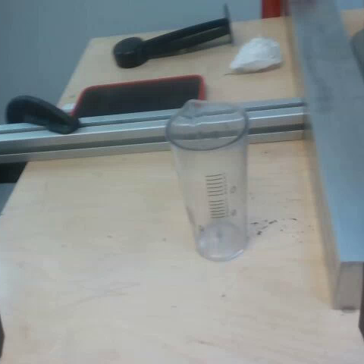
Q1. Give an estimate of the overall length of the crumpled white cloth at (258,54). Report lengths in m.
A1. 0.052 m

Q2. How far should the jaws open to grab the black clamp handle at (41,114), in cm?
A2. 2.6 cm

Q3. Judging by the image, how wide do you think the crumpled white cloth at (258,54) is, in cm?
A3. 3.7 cm

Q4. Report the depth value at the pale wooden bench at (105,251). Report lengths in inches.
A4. 14.7 in

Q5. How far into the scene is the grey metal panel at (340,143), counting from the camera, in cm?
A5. 34.5 cm

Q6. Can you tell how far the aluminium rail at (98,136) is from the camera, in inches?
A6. 17.9 in

